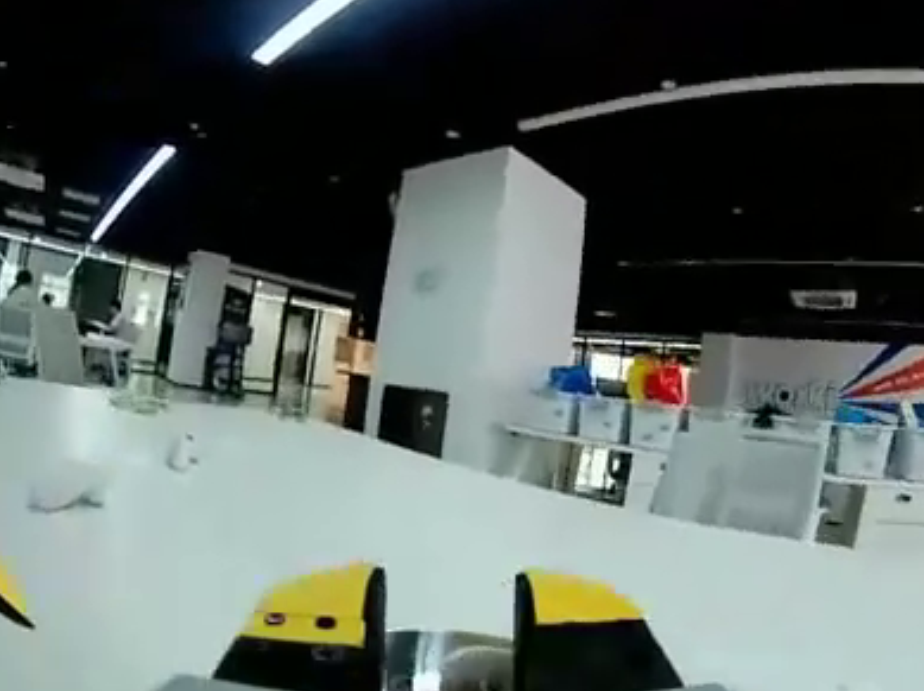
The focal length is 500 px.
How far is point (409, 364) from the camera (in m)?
3.429
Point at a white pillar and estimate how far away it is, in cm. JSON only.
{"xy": [485, 255], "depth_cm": 318.4}
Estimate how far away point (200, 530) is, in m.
0.549
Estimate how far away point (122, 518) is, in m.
0.502
